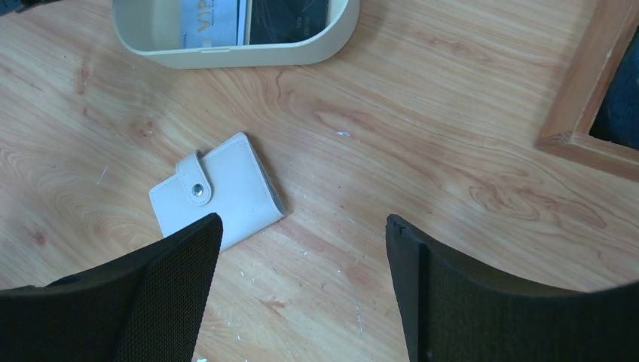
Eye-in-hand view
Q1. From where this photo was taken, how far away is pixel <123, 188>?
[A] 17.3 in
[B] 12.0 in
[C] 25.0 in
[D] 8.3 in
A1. B

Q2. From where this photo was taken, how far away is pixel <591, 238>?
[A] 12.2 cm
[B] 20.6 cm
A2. B

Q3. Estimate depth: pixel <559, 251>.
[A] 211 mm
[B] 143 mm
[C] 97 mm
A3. A

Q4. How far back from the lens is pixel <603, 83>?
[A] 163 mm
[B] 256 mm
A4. A

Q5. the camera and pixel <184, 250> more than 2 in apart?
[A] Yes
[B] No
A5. A

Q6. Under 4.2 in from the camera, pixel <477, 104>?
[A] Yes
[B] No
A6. B

